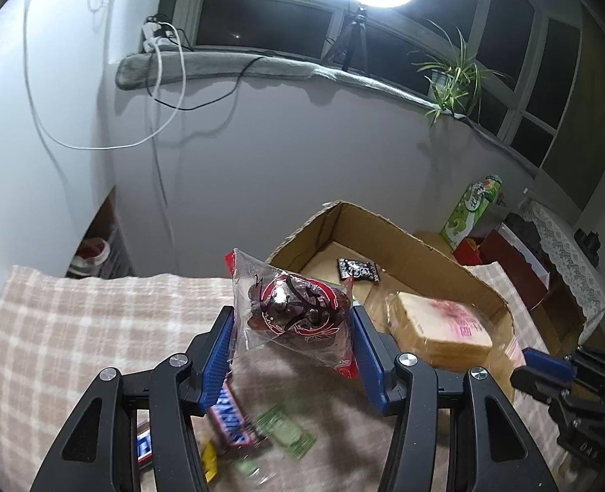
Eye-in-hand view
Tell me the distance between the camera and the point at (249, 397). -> around 167 millimetres
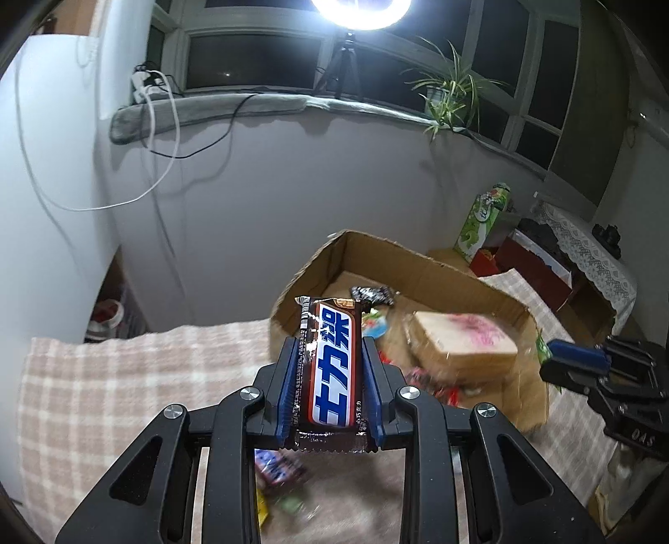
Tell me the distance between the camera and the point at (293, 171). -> around 539 millimetres
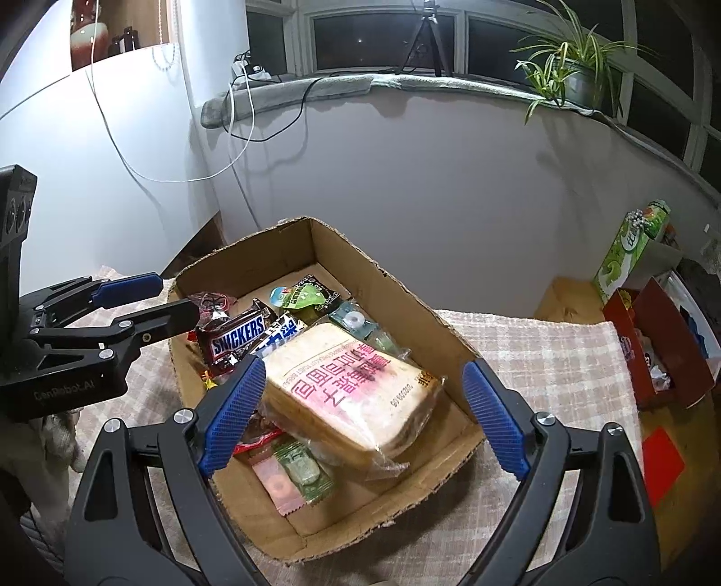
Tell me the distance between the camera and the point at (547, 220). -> around 524 millimetres
